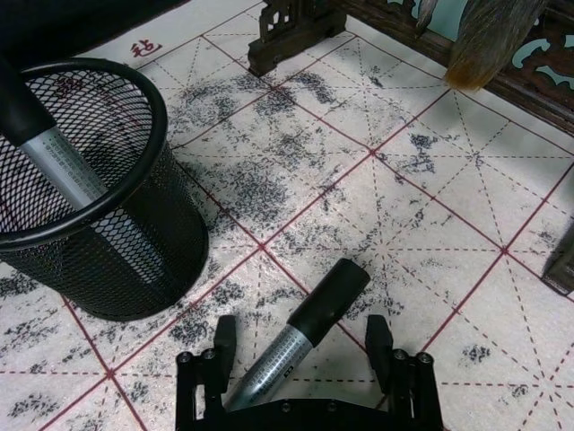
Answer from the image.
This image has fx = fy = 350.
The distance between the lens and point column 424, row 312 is 18.5 cm.
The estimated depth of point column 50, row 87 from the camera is 15.4 cm.
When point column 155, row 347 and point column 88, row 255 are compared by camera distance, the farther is point column 155, row 347.
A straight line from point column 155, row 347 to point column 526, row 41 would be 24.3 cm long.
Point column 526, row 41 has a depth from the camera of 17.4 cm.
